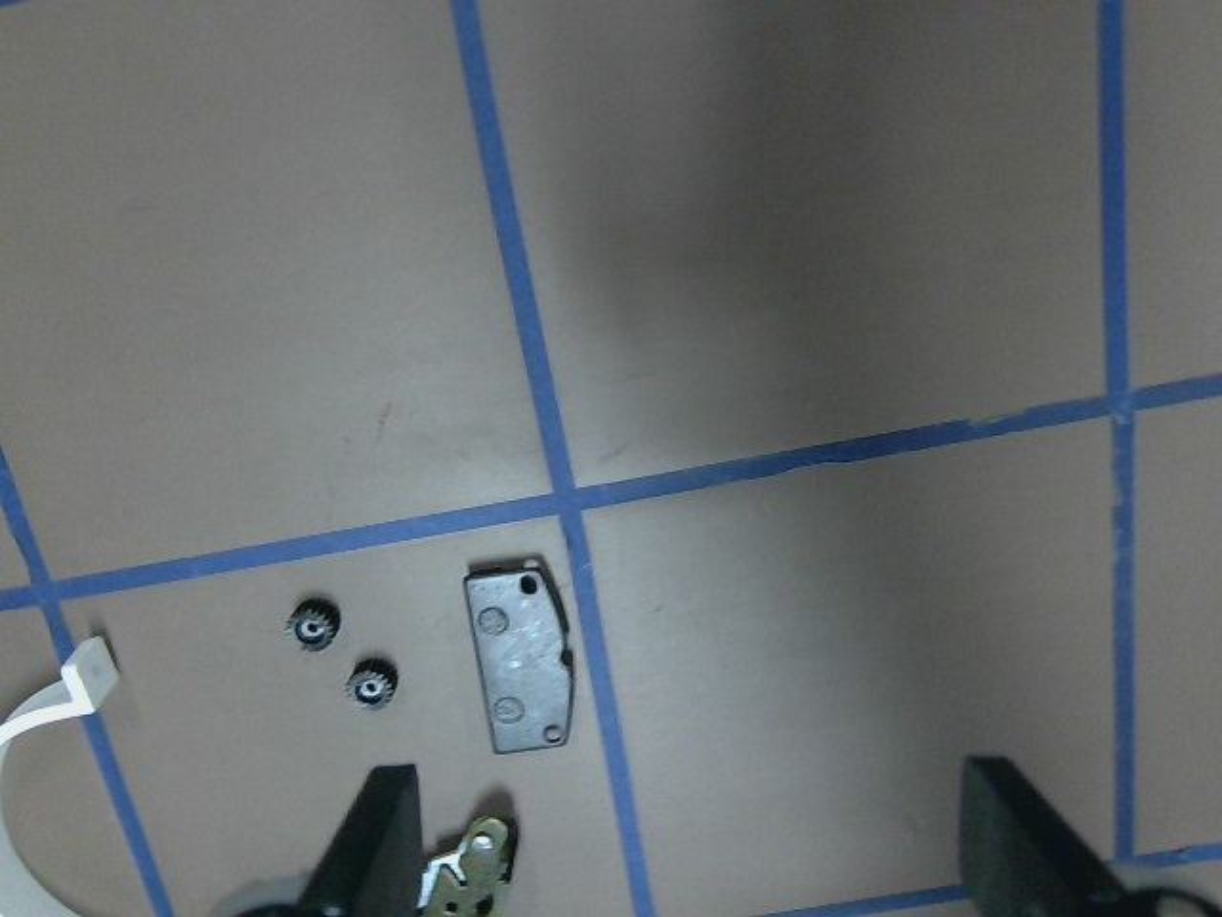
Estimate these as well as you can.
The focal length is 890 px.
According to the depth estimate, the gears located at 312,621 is 398 millimetres from the camera.
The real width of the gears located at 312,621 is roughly 22 millimetres.
